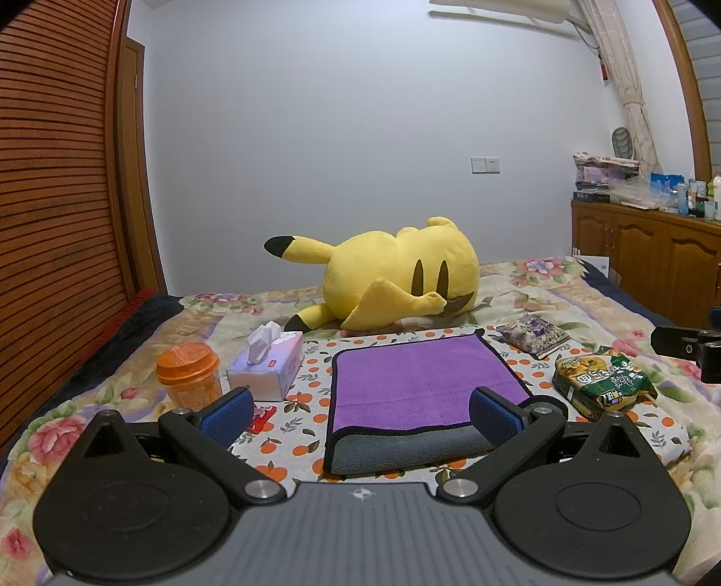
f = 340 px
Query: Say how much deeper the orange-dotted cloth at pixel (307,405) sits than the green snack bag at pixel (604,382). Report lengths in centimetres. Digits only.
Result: 11.4
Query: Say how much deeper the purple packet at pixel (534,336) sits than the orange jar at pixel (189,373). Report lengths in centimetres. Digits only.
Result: 22.9
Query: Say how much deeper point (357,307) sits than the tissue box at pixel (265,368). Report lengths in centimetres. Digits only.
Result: 23.9
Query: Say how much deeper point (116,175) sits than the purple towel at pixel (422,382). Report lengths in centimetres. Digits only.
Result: 21.9
